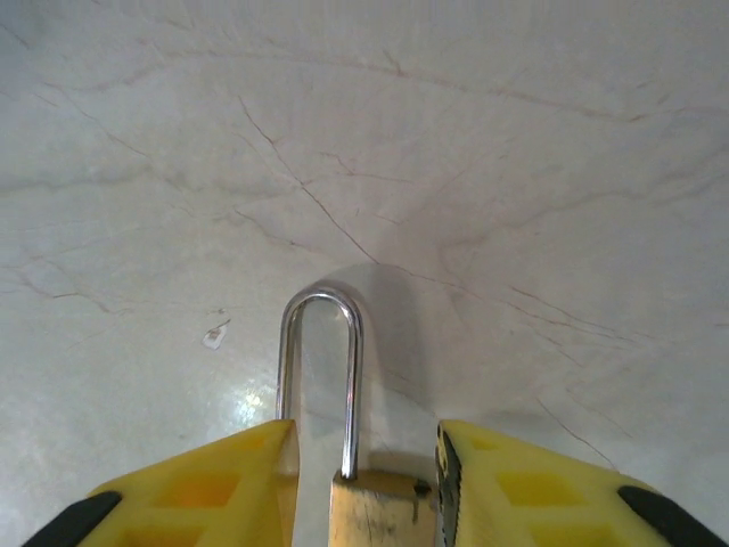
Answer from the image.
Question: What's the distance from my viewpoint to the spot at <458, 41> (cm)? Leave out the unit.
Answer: 11.5

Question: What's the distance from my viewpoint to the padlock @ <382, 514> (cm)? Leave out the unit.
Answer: 12.0

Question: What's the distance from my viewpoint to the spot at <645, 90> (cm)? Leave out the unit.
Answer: 10.9

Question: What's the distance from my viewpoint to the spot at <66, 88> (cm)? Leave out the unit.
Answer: 13.5

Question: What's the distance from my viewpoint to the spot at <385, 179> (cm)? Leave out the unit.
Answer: 12.2

